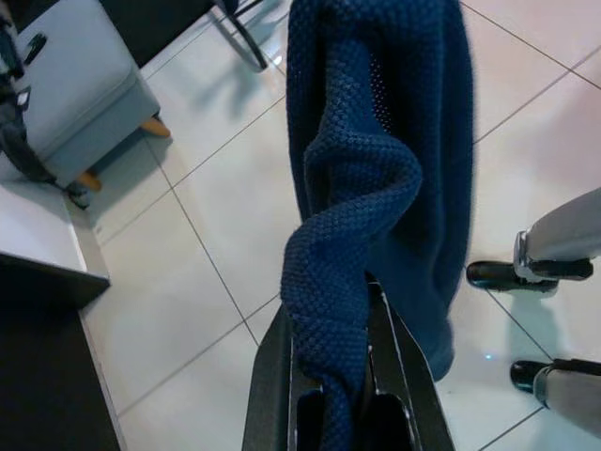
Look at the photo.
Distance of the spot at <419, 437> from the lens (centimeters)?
6.1 centimeters.
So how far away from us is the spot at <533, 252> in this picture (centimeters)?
64.9 centimeters.
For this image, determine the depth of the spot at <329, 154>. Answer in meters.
0.074 meters.
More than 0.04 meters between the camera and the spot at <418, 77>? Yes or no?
Yes.
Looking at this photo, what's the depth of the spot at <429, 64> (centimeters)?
7.5 centimeters.
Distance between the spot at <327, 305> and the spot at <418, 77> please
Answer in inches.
1.9 inches.
